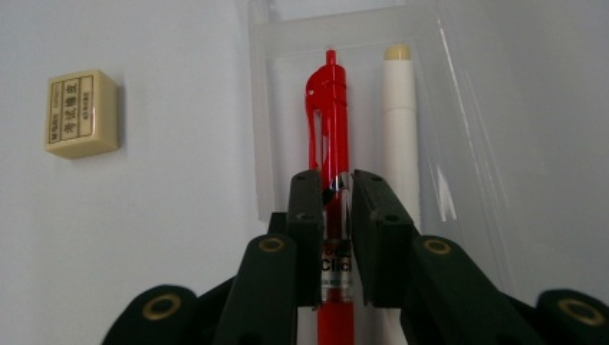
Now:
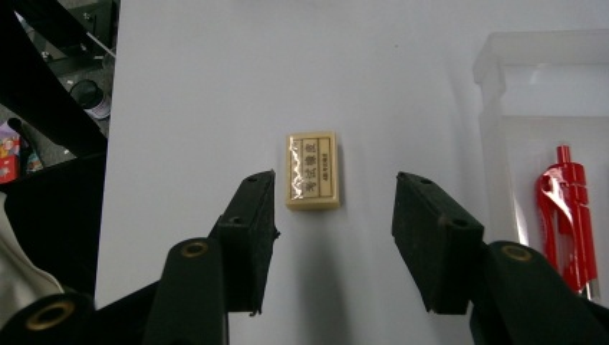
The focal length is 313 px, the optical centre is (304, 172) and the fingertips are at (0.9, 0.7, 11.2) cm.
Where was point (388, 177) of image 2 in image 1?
[169, 109]
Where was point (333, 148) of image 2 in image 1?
[97, 86]
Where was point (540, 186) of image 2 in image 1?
[307, 93]
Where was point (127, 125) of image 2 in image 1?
out of view
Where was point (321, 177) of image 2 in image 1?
[80, 117]
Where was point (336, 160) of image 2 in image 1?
[107, 99]
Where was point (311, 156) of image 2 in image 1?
[71, 97]
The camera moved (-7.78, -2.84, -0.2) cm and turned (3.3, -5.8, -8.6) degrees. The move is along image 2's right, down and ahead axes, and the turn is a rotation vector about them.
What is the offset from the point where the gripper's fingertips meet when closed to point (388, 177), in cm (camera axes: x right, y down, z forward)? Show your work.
Match in image 1: (169, 109)
Lens distortion: small
With the camera's turn undone = (169, 109) rotated by (-3.3, 5.8, 8.6) degrees = (215, 113)
Parallax in x = 215 - 388 = -173 px
Pixels from centre = 215 - 304 = -89 px
Depth = (focal length × move right - pixels from centre × move ahead) / parallax = (313 × (-7.78) - (-89) × (-0.2)) / (-173) = (-2435.14 - 17.8) / (-173) = -2452.94 / (-173) = 14.2 cm
Right of the camera = (x - centre x) × depth / focal length = (388 - 304) × 14.2 / 313 = 3.8 cm
Down from the camera = (y - centre y) × depth / focal length = (177 - 172) × 14.2 / 313 = 0.2 cm
Offset = (right, down, depth) - fingertips = (3.8, 0.2, 14.2) - (0.9, 0.7, 11.2) = (2.9, -0.5, 3.0) cm
Between the fingers? no
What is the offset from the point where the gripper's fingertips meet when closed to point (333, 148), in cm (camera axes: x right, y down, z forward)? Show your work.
Match in image 1: (97, 86)
Lens distortion: small
With the camera's turn undone = (97, 86) rotated by (-3.3, 5.8, 8.6) degrees = (155, 84)
Parallax in x = 155 - 333 = -178 px
Pixels from centre = 155 - 304 = -149 px
Depth = (focal length × move right - pixels from centre × move ahead) / parallax = (313 × (-7.78) - (-149) × (-0.2)) / (-178) = (-2435.14 - 29.8) / (-178) = -2464.94 / (-178) = 13.8 cm
Right of the camera = (x - centre x) × depth / focal length = (333 - 304) × 13.8 / 313 = 1.3 cm
Down from the camera = (y - centre y) × depth / focal length = (148 - 172) × 13.8 / 313 = -1.1 cm
Offset = (right, down, depth) - fingertips = (1.3, -1.1, 13.8) - (0.9, 0.7, 11.2) = (0.4, -1.8, 2.6) cm
Between the fingers? no
